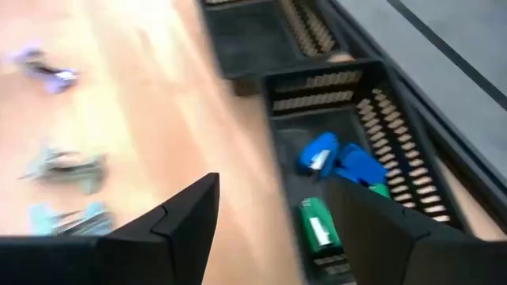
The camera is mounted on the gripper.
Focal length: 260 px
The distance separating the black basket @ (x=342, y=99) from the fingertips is 17 cm.
